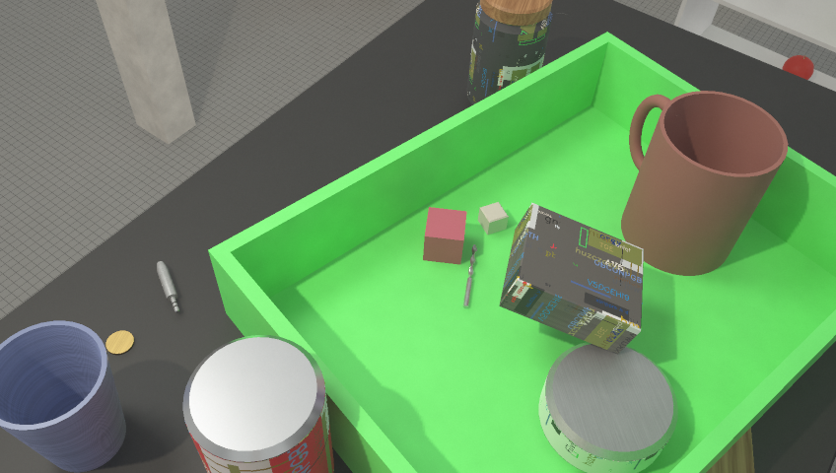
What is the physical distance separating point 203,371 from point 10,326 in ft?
0.74

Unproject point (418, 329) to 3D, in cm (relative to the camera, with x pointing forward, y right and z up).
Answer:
(54.9, 0.0, -6.8)

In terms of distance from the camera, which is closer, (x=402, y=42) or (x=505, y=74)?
(x=505, y=74)

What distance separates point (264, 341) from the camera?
41.4cm

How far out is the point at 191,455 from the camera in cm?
48.5

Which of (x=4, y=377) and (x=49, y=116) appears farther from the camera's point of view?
(x=49, y=116)

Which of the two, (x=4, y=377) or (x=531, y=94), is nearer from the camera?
(x=4, y=377)

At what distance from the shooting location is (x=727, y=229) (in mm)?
548

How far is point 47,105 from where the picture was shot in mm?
2025

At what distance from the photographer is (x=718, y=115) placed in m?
0.57

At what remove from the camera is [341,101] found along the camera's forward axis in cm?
70.9

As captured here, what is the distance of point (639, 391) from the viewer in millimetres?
484

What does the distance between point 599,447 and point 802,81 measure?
49.4cm

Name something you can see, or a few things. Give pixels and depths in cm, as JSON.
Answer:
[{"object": "mug", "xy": [692, 196], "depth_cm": 52.8}]

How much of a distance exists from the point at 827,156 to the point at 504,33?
0.32m

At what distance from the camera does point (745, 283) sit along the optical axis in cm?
58.7

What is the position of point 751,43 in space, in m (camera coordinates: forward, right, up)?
(1.908, 0.845, 0.488)

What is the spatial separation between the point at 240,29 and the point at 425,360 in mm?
1958
